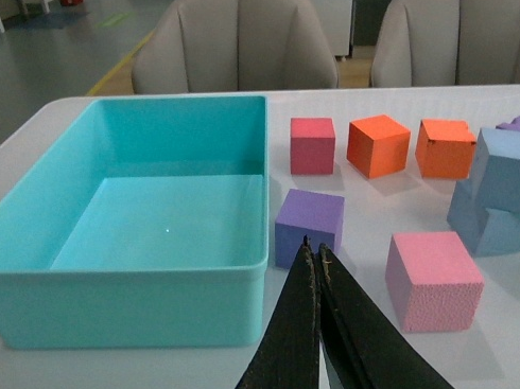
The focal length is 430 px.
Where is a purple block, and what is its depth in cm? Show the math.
Position in the image: (312, 215)
Endpoints: (275, 227), (341, 233)
Apparent span = sqrt((341 - 275)**2 + (233 - 227)**2) = 66 px
Real span ~ 6.2 cm
Depth = focal length * real span / apparent span = 430 * 6.2 / 66 = 40.4 cm
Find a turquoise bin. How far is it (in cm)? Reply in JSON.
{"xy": [128, 242], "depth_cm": 47.3}
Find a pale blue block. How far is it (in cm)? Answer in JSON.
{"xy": [513, 165], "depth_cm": 39.0}
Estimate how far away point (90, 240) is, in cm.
47.6
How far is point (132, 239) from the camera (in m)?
0.477
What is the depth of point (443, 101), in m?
0.793
